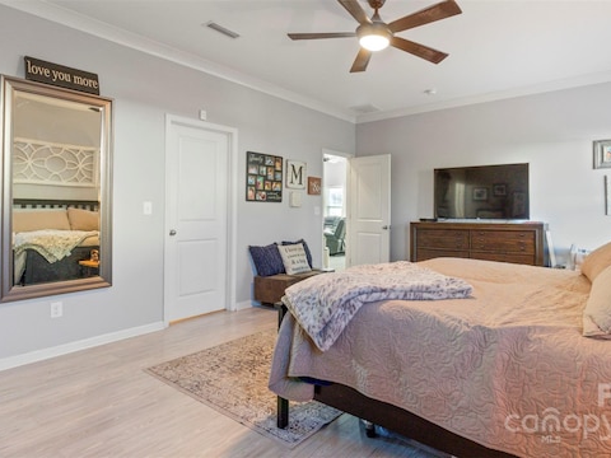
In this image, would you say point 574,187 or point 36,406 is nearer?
point 36,406

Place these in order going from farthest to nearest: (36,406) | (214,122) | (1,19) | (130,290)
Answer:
(214,122)
(130,290)
(1,19)
(36,406)

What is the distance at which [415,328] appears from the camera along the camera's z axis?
1.46 m

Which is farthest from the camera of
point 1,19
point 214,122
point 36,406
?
point 214,122

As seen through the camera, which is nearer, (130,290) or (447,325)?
(447,325)

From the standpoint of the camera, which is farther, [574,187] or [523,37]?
[574,187]

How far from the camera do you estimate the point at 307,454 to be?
5.65ft

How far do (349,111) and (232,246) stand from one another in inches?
110

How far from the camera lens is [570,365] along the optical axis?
1137 mm

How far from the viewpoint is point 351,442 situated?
1.81 m

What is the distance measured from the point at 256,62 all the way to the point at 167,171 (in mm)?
1425

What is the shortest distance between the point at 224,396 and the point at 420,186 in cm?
416

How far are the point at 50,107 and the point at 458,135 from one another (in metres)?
4.52

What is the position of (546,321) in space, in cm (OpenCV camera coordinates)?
(88, 34, 135)

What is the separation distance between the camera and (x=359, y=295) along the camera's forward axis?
1.62m

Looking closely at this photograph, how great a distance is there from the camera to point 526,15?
2838mm

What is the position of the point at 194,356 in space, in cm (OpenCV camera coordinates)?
(-83, 96, 291)

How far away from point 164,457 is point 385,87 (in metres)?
4.25

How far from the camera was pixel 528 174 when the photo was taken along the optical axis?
176 inches

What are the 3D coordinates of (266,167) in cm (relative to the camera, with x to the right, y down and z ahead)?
(-47, -75, 467)

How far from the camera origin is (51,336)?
2.97m

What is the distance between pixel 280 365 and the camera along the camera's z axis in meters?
1.79

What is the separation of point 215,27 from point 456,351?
10.2 feet
